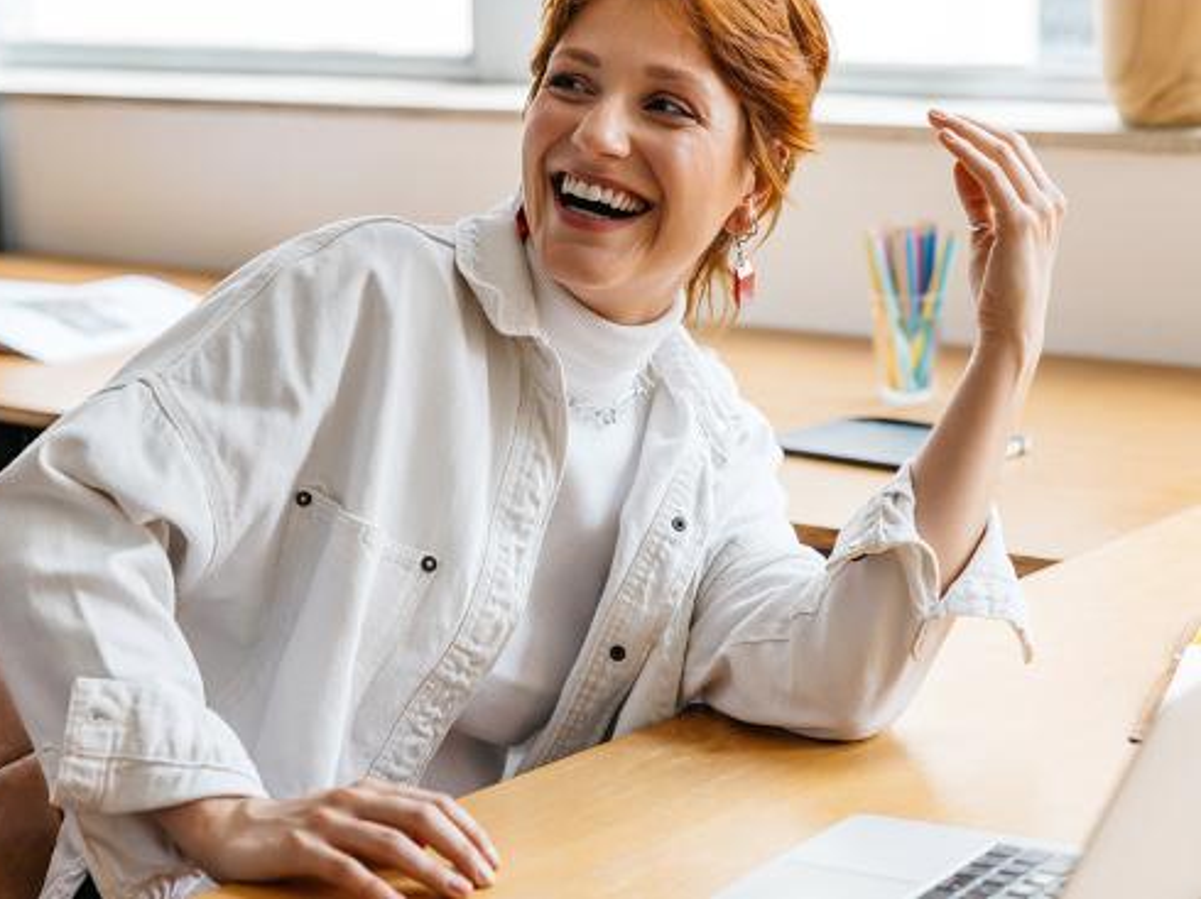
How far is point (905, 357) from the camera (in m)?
2.484
